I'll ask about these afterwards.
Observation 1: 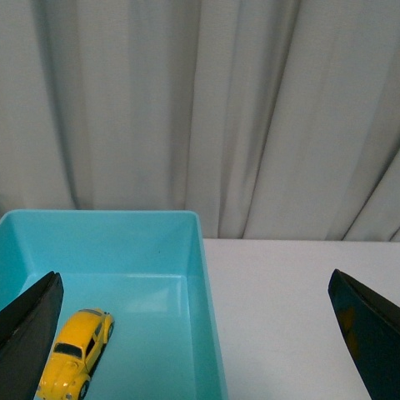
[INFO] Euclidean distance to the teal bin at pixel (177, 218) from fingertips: 31.9 cm
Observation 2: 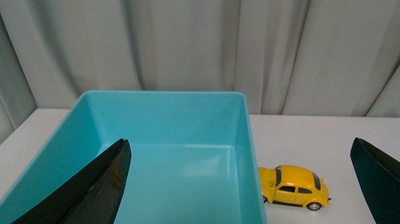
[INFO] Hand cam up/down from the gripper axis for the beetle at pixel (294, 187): down
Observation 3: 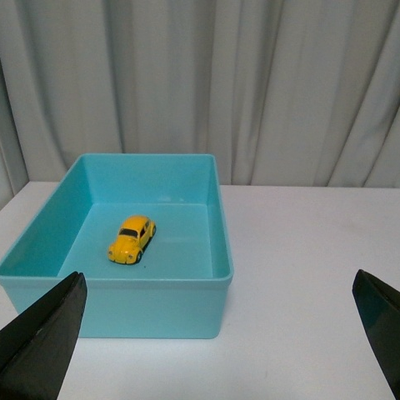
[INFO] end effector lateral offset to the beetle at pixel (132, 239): left: 8.2 cm
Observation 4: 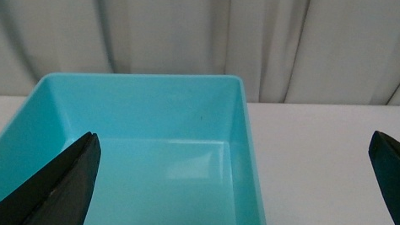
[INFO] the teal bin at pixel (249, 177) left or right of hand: right
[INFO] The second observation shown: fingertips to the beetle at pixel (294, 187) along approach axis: 15.4 cm
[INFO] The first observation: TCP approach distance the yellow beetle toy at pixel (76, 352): 12.4 cm
